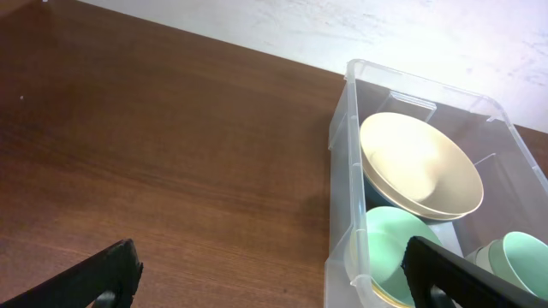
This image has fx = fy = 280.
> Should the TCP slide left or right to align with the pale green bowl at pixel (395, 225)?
right
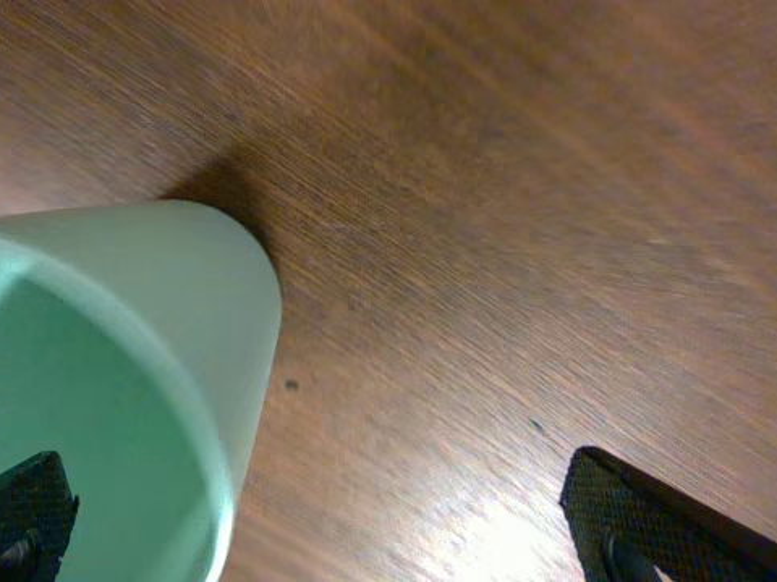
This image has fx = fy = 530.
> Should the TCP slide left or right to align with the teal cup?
left
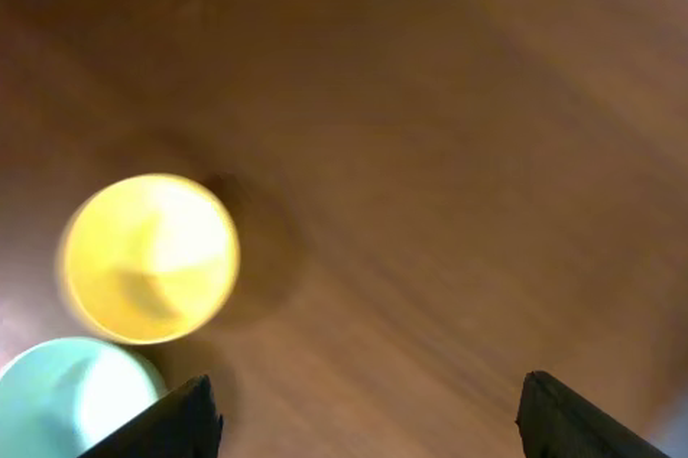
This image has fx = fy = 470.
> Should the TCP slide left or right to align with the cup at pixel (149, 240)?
left
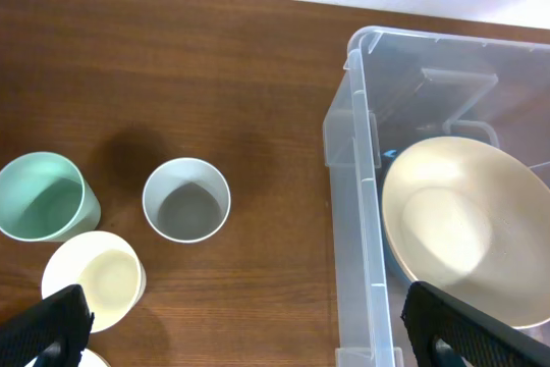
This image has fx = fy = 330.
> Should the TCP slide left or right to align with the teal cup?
left
